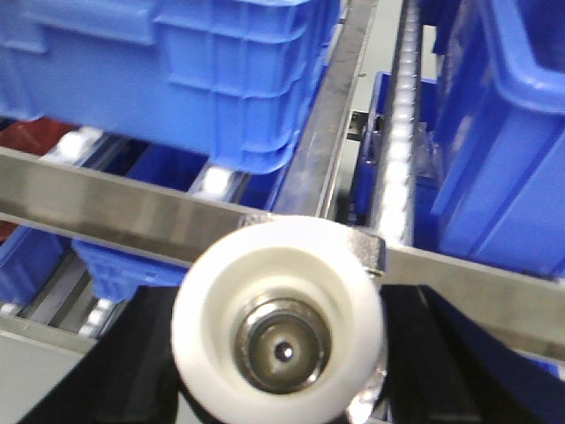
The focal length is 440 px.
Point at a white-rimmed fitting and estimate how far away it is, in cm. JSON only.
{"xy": [212, 292], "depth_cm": 9.2}
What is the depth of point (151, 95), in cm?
38.4
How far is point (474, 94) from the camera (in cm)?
32.6
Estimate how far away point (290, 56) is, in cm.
34.3
